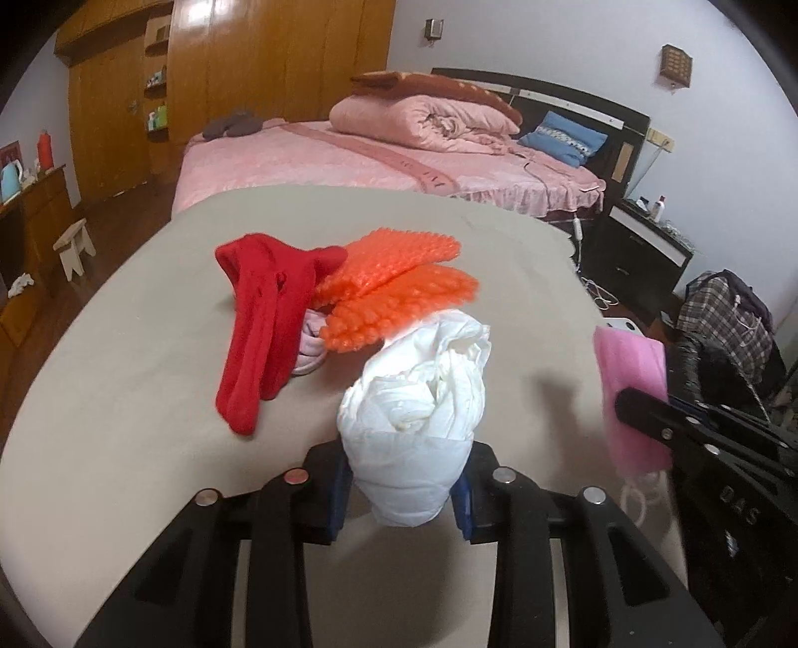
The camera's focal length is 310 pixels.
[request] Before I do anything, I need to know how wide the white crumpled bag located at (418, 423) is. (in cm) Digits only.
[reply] 4.4
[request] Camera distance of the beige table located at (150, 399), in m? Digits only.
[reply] 0.149
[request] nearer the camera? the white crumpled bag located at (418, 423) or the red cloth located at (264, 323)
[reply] white crumpled bag
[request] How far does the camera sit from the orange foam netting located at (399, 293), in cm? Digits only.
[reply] 14.4
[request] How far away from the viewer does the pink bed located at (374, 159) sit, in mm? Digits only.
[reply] 808
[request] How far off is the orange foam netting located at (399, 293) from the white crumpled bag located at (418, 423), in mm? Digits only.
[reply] 74
